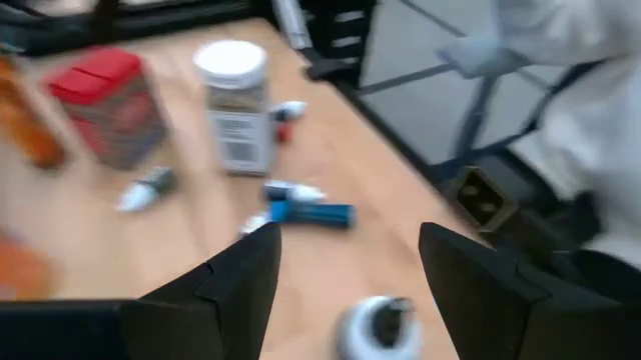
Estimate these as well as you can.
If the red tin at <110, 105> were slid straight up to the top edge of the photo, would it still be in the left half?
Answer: yes
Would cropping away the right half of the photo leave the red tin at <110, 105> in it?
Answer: yes
